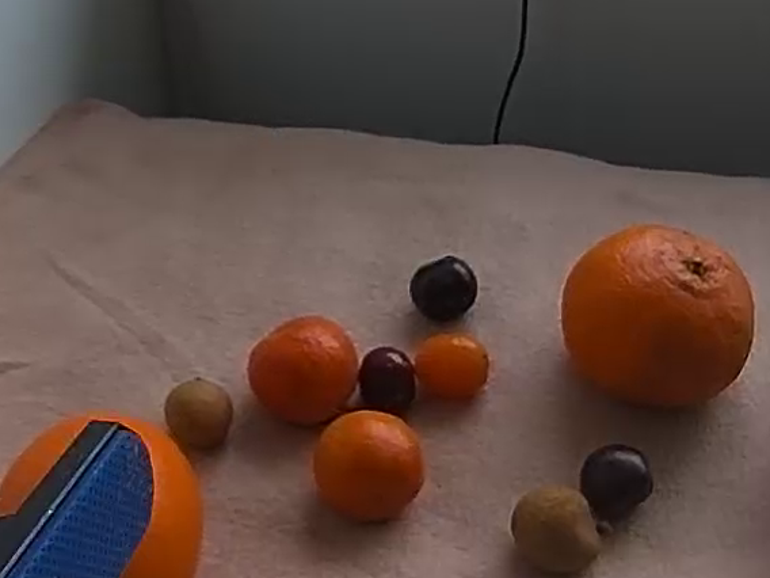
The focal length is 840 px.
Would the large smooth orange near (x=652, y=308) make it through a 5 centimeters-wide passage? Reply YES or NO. NO
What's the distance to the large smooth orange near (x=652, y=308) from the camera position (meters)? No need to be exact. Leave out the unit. 0.29
